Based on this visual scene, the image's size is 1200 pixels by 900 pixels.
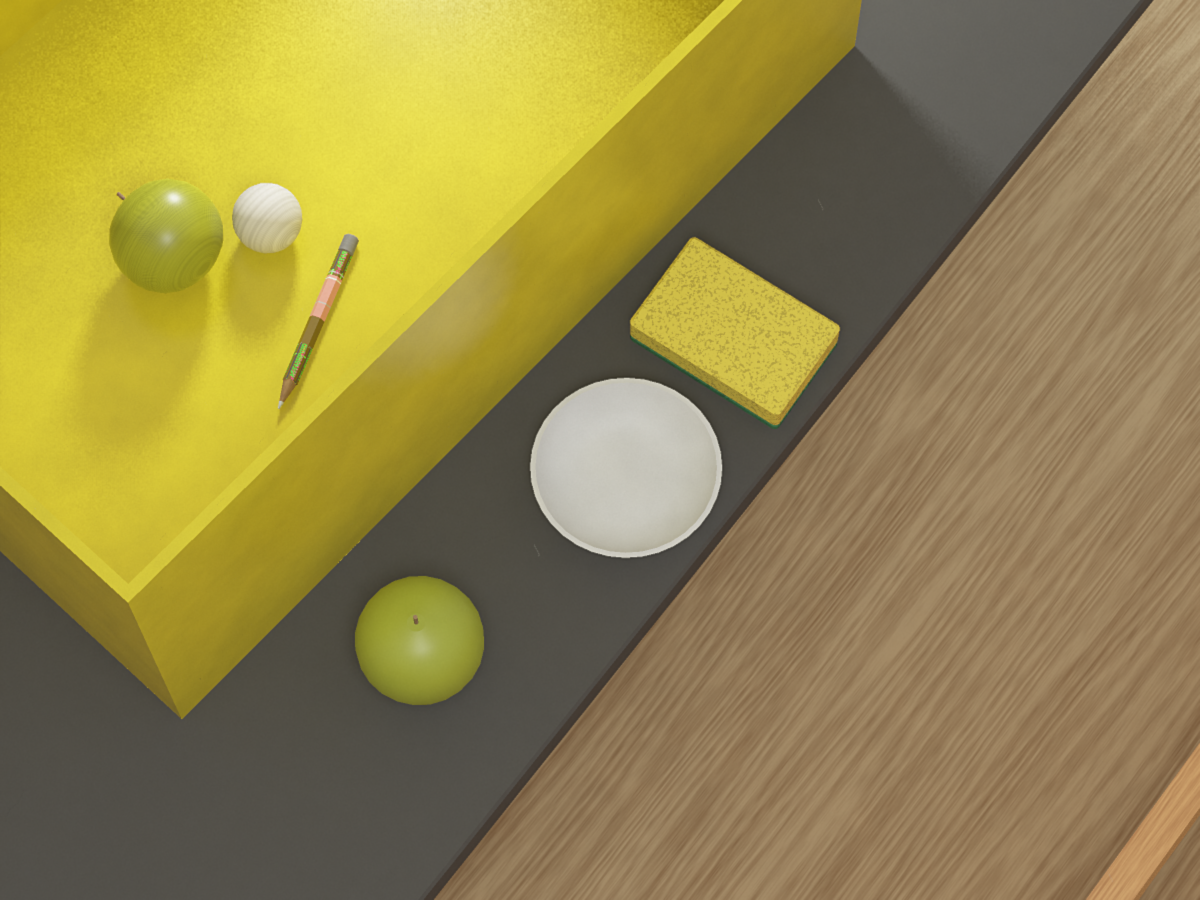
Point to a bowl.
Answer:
[626, 467]

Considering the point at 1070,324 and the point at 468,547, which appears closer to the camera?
the point at 468,547

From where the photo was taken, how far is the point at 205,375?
1.919 metres

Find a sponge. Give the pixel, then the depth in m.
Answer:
(734, 332), 1.902 m

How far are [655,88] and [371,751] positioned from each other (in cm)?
41.9

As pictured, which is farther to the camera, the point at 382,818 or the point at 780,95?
the point at 780,95

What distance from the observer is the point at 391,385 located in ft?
5.698

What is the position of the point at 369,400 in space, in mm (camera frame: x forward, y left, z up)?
(1725, 126, 27)

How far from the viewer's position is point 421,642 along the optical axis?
70.51 inches

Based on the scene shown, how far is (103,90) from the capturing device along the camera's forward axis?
78.27 inches

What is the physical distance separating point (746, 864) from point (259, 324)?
843 mm

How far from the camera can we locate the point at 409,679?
5.889 feet

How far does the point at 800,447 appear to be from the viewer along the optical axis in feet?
8.911

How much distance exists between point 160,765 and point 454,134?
438 millimetres

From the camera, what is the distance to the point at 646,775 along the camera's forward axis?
2613mm

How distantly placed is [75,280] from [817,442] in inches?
36.75

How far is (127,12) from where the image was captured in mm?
2008

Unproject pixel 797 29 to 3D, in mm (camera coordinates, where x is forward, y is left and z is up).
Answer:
(1882, -118, 251)
